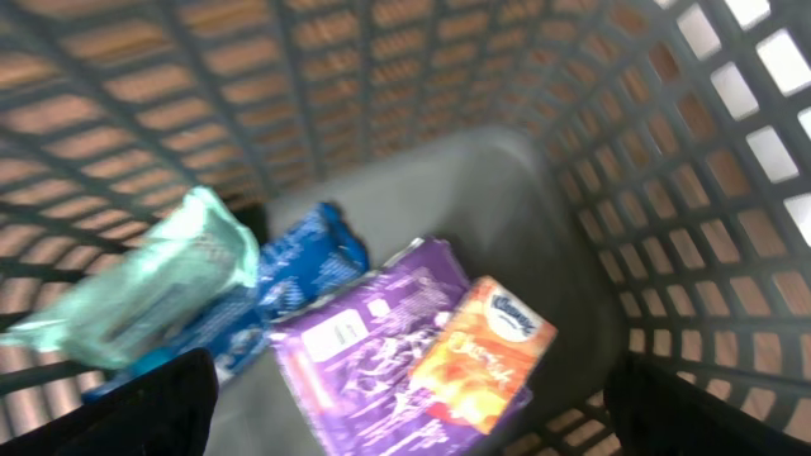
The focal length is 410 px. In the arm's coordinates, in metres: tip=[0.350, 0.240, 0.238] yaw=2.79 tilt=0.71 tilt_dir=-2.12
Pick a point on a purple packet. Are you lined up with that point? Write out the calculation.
Purple packet: at (350, 346)
Spot straight below the gripper: (363, 344)
Offset right in the image ≈ -0.008 m
Offset up in the image ≈ -0.002 m
Image right, in the arm's axes = (cos(yaw), sin(yaw)) = (cos(2.79), sin(2.79)) = (-0.939, 0.344)
Image up, in the arm's axes = (-sin(yaw), cos(yaw)) = (-0.344, -0.939)
Move = offset right * image right + offset up * image up = -0.008 * (-0.939, 0.344) + (-0.002) * (-0.344, -0.939) = (0.008, -0.001) m
New position = tip + move = (0.350, 0.240) + (0.008, -0.001) = (0.358, 0.239) m
Length of the move = sqrt(0.008^2 + (-0.001)^2) = 0.008 m
Lined up (within 0.02 m)? 0.008 < 0.02, so yes
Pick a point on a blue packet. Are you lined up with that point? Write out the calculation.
Blue packet: at (313, 260)
Spot straight below the gripper: (363, 344)
Offset right in the image ≈ -0.034 m
Offset up in the image ≈ 0.055 m
Image right, in the arm's axes = (cos(yaw), sin(yaw)) = (cos(2.79), sin(2.79)) = (-0.939, 0.344)
Image up, in the arm's axes = (-sin(yaw), cos(yaw)) = (-0.344, -0.939)
Move = offset right * image right + offset up * image up = -0.034 * (-0.939, 0.344) + 0.055 * (-0.344, -0.939) = (0.013, -0.063) m
New position = tip + move = (0.350, 0.240) + (0.013, -0.063) = (0.363, 0.177) m
Length of the move = sqrt(0.013^2 + (-0.063)^2) = 0.064 m
Lined up (within 0.02 m)? 0.064 >= 0.02, so no
